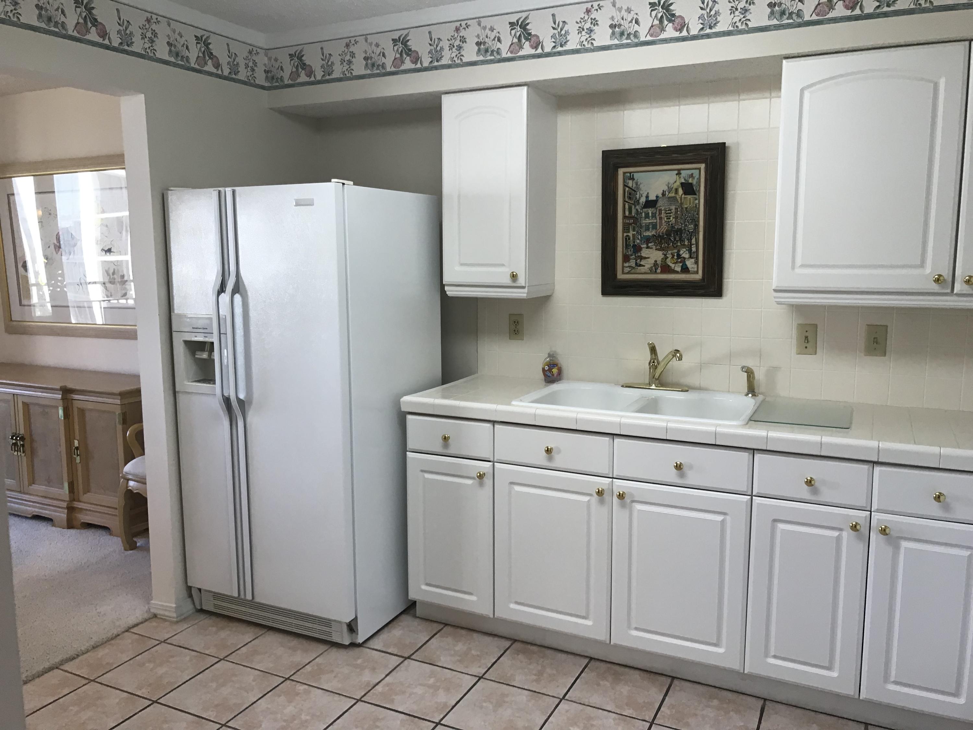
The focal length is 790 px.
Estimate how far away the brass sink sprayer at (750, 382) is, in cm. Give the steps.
Endpoints: (747, 365), (751, 396)
Actual size ~ 11.9 cm
Apparent size = sqrt((751 - 747)**2 + (396 - 365)**2) = 31 px
Distance from the camera = focal length * actual size / apparent size = 790 * 11.9 / 31 = 303.3 cm
